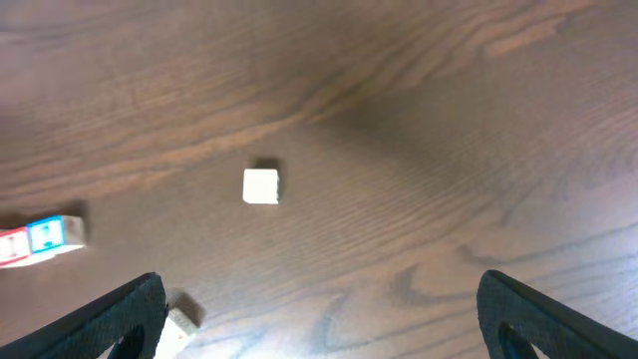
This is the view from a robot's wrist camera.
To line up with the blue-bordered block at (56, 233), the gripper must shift left.
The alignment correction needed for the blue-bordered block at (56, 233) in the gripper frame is 0.239 metres to the left and 0.098 metres down.
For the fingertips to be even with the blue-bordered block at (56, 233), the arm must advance 0.172 metres.
